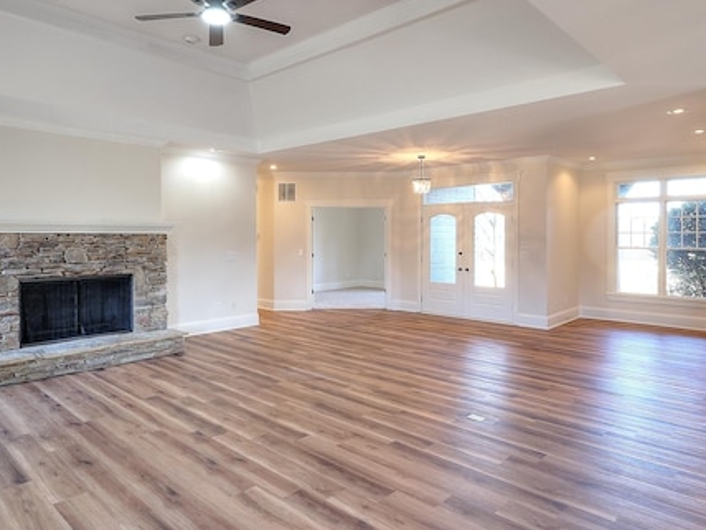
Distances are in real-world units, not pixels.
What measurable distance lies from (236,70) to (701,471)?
18.9 ft

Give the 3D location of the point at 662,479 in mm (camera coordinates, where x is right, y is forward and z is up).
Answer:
(1876, 2996, -1294)

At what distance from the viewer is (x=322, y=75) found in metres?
5.32

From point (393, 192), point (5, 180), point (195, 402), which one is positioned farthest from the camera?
point (393, 192)

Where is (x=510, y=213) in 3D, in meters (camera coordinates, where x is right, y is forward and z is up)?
(2.67, 8.17, 0.88)

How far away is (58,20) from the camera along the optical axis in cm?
431

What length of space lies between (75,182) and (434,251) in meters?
6.06

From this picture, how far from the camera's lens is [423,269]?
9357 mm

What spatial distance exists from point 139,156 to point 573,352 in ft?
20.3

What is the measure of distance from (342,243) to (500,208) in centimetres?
558

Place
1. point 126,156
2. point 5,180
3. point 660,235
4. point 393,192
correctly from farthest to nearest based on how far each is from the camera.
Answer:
point 393,192
point 660,235
point 126,156
point 5,180

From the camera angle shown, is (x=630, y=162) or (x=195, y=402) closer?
(x=195, y=402)

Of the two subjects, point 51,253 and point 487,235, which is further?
point 487,235

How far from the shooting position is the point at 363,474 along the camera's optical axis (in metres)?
3.04

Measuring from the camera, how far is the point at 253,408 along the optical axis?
165 inches

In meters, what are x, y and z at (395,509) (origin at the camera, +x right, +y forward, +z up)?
(0.23, 2.67, -1.31)

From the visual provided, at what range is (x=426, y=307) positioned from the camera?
935cm

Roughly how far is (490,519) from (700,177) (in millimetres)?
7333

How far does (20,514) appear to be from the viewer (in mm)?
2609

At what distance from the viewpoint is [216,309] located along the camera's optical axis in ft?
24.8

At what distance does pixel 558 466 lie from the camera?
3.15m

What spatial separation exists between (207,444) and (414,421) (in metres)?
1.58

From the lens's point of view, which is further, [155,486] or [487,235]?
[487,235]
